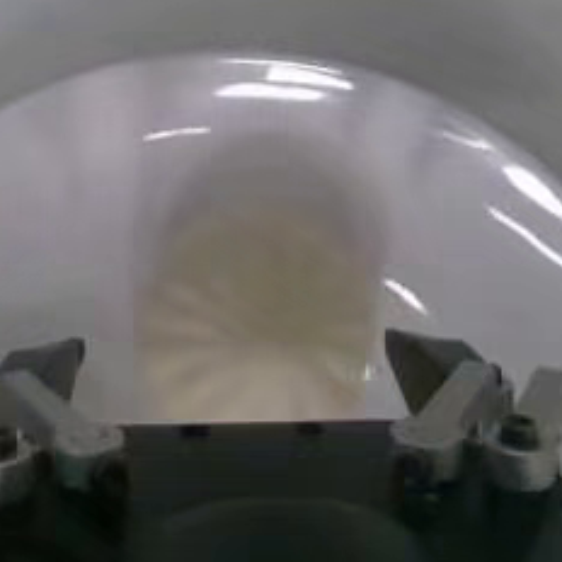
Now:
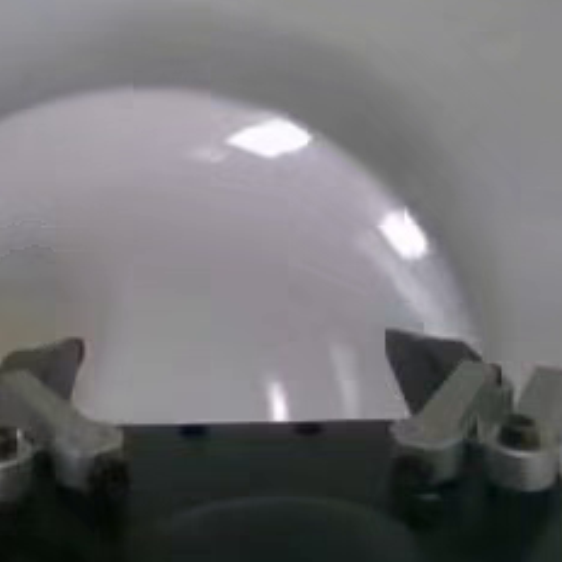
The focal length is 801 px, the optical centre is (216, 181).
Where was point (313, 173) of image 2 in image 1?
[368, 119]
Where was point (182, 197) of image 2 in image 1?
[199, 196]
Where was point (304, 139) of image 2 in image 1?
[343, 76]
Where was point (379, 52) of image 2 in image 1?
out of view
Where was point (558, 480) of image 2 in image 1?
on the gripper
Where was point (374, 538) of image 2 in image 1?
on the gripper
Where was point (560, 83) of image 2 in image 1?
out of view
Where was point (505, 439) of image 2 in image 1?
on the gripper
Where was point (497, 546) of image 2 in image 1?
on the gripper
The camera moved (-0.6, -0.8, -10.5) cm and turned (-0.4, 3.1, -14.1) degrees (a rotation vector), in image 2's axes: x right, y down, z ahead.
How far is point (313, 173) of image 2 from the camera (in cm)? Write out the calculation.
In image 1: (368, 119)
Lens distortion: small
Corrected for the turn = (368, 119) rotated by (0.4, -3.1, 14.1) degrees = (335, 147)
Disparity in y = 147 − 173 = -26 px
Pixels from centre = 147 − 181 = -34 px
Depth = (focal length × move down − pixels from centre × move ahead) / disparity = (801 × (-0.8) − (-34) × (-10.5)) / (-26) = (-640.8 − 357) / (-26) = -997.8 / (-26) = 38.4 cm
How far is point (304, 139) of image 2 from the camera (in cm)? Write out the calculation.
In image 1: (343, 76)
Lens distortion: small
Corrected for the turn = (343, 76) rotated by (0.4, -3.1, 14.1) degrees = (322, 100)
Disparity in y = 100 − 139 = -39 px
Pixels from centre = 100 − 181 = -81 px
Depth = (focal length × move down − pixels from centre × move ahead) / disparity = (801 × (-0.8) − (-81) × (-10.5)) / (-39) = (-640.8 − 850.5) / (-39) = -1491.3 / (-39) = 38.2 cm
